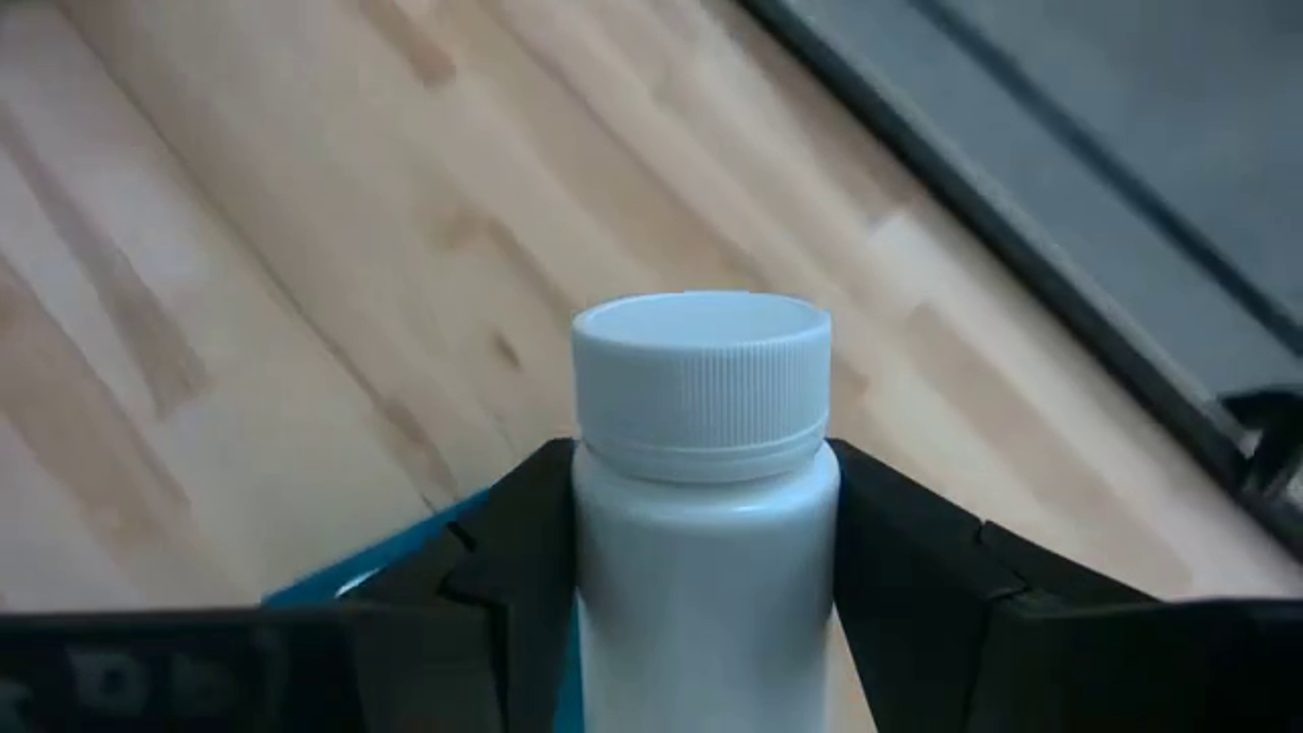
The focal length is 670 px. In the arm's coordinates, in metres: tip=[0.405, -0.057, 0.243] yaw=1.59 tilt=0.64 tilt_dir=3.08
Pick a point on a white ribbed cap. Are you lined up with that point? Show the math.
White ribbed cap: pixel (703, 363)
Spot straight below the gripper: (712, 473)
Offset right in the picture ≈ -0.007 m
Offset up in the picture ≈ 0.008 m
Picture right, in the arm's axes = (cos(yaw), sin(yaw)) = (cos(1.59), sin(1.59)) = (-0.019, 1.000)
Picture up, in the arm's axes = (-sin(yaw), cos(yaw)) = (-1.000, -0.019)
Move = offset right · picture right + offset up · picture up = -0.007 · (-0.019, 1.000) + 0.008 · (-1.000, -0.019) = (-0.008, -0.007) m
Goal = tip + move = (0.405, -0.057) + (-0.008, -0.007) = (0.397, -0.064) m
Length of the move = √((-0.008)² + (-0.007)²) = 0.011 m
Lined up (within 0.02 m)? 0.011 < 0.02, so yes
